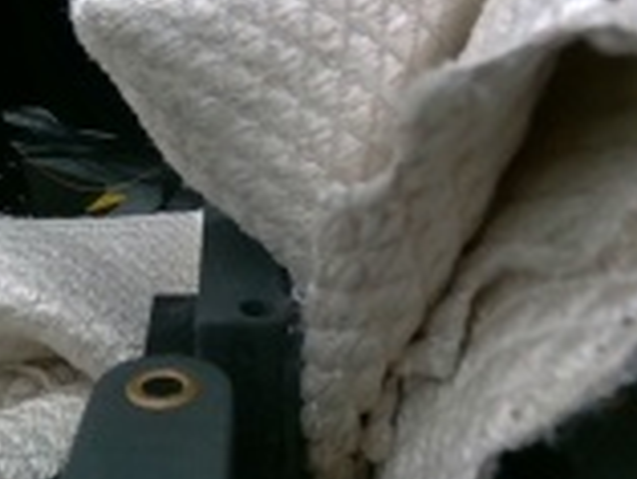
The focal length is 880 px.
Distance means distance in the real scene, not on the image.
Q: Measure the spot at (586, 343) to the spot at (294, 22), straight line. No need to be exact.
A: 36 mm
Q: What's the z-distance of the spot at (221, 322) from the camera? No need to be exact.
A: 80 mm
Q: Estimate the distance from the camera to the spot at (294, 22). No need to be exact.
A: 77 mm
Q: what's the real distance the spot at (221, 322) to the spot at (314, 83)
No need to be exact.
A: 23 mm
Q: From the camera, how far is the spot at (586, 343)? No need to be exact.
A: 64 mm
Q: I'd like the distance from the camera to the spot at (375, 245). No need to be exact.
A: 71 mm
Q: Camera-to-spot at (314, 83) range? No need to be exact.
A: 78 mm
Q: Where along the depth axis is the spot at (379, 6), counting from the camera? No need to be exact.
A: 77 mm
